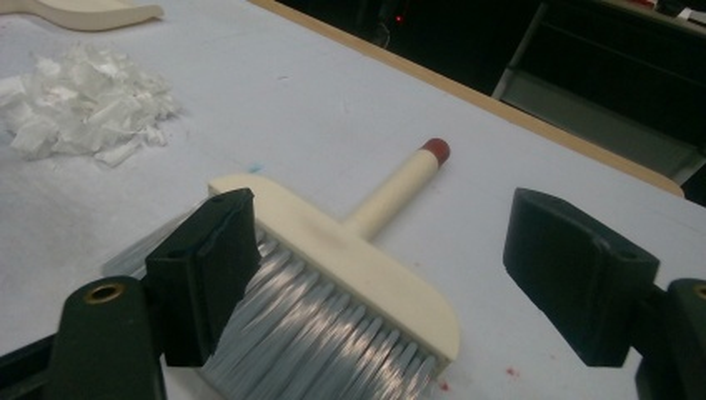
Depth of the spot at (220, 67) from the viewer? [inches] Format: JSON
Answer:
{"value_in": 14.2}
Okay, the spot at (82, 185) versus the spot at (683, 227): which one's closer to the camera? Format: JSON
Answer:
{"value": "spot at (82, 185)"}
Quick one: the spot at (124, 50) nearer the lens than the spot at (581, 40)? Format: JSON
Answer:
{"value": true}
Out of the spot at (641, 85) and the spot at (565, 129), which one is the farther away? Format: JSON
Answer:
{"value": "spot at (565, 129)"}
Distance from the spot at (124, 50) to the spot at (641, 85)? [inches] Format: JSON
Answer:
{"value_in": 62.9}
